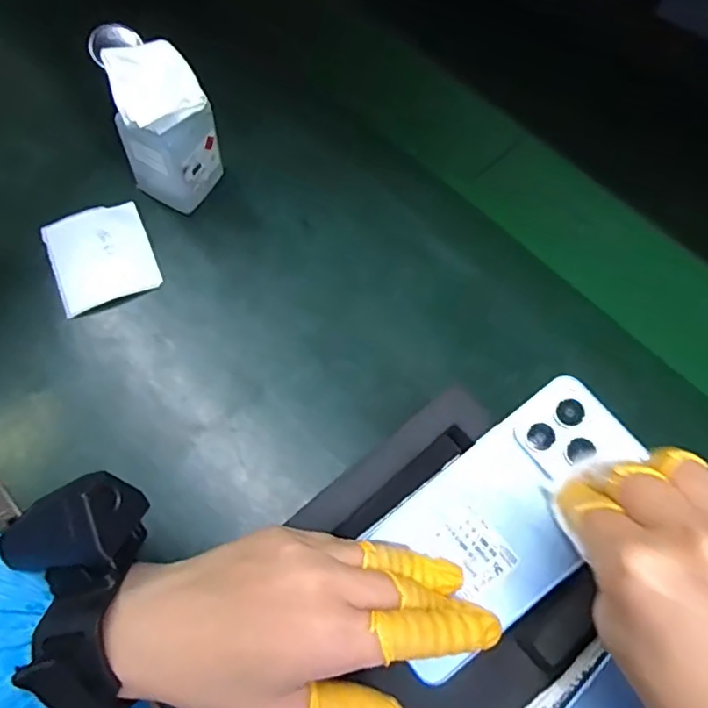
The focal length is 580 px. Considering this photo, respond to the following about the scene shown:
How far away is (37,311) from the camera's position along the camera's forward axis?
0.40 meters

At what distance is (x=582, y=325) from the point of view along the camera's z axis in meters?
0.43

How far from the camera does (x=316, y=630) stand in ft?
0.81

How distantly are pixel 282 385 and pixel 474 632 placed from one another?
195 millimetres

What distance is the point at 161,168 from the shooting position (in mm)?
390

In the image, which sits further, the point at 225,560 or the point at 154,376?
the point at 154,376

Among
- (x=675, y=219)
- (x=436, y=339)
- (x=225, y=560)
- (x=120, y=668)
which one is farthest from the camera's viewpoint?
(x=675, y=219)

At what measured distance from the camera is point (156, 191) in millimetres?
433

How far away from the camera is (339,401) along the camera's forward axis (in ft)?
1.33

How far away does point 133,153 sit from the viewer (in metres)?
0.40

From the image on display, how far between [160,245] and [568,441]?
0.31 m

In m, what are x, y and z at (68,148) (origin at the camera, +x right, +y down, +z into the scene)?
(-0.259, -0.187, 0.497)

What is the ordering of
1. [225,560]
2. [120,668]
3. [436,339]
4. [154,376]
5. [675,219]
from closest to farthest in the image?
[120,668] < [225,560] < [154,376] < [436,339] < [675,219]

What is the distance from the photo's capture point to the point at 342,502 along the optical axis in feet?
1.03

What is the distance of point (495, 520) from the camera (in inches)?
12.43

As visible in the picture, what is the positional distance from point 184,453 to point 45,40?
378 millimetres

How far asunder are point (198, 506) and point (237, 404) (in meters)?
0.07

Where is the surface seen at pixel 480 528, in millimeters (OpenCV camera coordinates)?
(65, 91, 315)

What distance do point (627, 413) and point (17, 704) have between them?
39.1 cm

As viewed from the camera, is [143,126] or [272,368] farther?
[272,368]

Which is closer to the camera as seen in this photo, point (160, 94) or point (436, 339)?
point (160, 94)

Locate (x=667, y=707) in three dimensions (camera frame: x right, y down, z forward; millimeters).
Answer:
(104, 118, 211)

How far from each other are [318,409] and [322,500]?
96 mm
